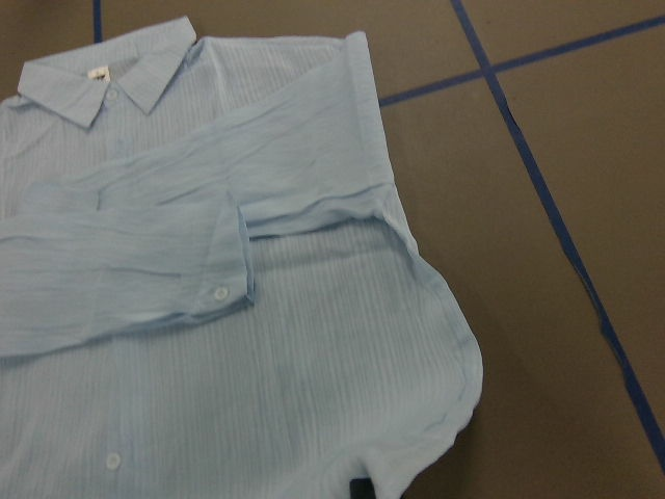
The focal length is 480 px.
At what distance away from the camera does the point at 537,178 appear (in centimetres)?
41.2

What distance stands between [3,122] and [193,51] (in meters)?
0.228

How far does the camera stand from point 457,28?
1.601 feet

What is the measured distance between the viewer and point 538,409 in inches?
13.53

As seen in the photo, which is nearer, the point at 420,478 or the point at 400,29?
the point at 420,478

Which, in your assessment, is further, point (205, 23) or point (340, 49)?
point (205, 23)

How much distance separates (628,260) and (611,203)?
5.0cm

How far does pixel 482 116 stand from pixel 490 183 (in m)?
0.071

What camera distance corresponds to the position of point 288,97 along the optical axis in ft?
1.593

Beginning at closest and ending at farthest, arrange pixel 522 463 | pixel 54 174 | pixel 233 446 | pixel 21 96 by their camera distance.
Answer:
1. pixel 522 463
2. pixel 233 446
3. pixel 54 174
4. pixel 21 96

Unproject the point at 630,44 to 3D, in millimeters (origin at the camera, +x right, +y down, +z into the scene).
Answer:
(279, -192, 450)

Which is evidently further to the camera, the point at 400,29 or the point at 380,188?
the point at 400,29

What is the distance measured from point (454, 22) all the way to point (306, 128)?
0.192 meters

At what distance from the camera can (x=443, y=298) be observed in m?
0.384

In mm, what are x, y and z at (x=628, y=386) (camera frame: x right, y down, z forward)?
(209, 98, 341)

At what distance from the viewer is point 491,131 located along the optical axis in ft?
1.433

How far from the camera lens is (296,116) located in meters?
0.472

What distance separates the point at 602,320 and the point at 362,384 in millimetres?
186

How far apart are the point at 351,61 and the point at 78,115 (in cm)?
30.1

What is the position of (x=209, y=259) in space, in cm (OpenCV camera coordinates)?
(-11.2, 1.0, 43.1)

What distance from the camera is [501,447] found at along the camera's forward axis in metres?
0.338

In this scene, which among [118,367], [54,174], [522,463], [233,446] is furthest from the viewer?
[54,174]

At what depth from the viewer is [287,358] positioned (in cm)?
37.5
